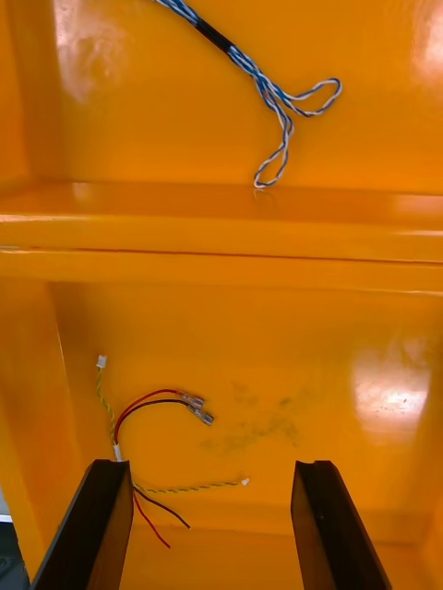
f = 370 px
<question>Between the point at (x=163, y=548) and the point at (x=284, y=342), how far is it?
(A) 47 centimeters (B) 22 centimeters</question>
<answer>(B)</answer>
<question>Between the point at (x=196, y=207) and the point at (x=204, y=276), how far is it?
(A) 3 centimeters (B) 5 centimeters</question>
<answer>(A)</answer>
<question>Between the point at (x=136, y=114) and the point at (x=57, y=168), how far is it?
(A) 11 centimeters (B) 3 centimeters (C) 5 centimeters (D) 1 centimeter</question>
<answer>(C)</answer>
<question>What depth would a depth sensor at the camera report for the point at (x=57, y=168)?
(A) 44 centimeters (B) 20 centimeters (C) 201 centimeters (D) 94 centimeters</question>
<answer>(B)</answer>
